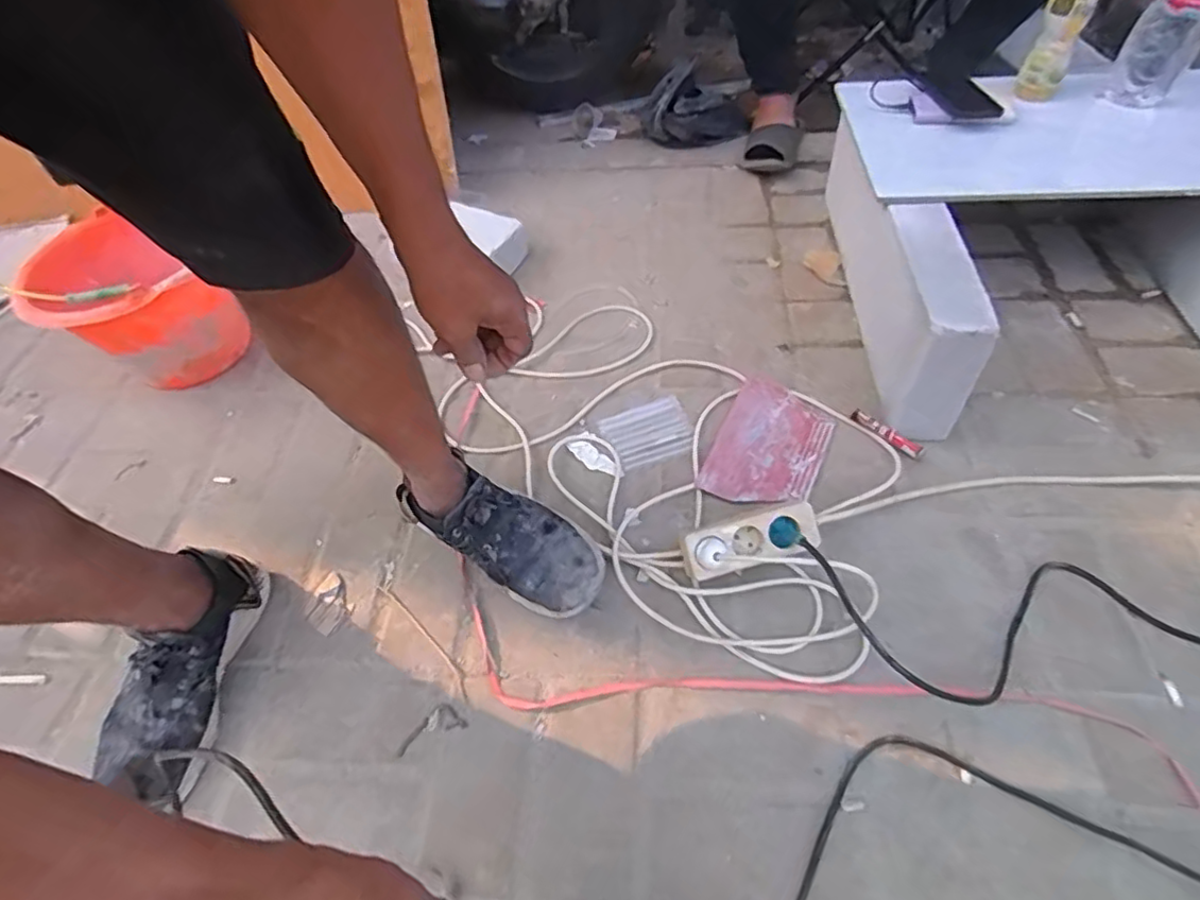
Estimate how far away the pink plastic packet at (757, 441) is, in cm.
90.1
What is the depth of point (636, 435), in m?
0.921
